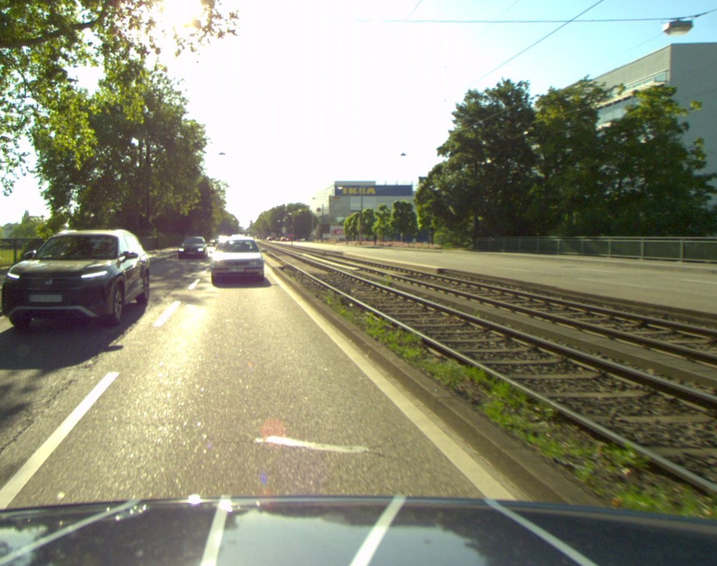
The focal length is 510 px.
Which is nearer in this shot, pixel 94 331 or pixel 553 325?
pixel 94 331

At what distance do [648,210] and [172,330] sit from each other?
3742cm

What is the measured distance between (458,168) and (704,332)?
139 feet

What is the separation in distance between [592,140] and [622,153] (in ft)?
10.9

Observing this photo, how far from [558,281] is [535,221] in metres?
25.8

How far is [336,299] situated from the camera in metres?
13.7

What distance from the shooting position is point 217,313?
33.9 ft

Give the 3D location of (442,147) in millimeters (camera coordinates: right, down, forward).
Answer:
(7828, -14035, 55796)

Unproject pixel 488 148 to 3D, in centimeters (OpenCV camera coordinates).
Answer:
(1109, -1250, 5096)

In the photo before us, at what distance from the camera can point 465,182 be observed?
51379 mm

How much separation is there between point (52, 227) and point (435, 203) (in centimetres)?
4013

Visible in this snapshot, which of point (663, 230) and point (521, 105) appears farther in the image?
point (521, 105)

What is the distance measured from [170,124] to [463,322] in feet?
123

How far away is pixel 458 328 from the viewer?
34.1 ft

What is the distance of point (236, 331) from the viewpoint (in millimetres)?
9018

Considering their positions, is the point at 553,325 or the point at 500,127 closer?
the point at 553,325

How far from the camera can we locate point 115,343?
290 inches

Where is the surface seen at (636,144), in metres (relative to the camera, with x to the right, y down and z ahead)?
(17.81, -9.54, 40.05)

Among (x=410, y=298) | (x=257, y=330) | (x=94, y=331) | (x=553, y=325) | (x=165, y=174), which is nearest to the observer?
(x=94, y=331)

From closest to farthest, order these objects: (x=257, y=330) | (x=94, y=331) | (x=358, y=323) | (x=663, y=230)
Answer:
(x=94, y=331) → (x=257, y=330) → (x=358, y=323) → (x=663, y=230)

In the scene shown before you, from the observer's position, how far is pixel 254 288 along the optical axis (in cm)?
1620

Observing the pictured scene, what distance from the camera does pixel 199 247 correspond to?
31.8 meters

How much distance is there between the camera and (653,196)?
131 feet
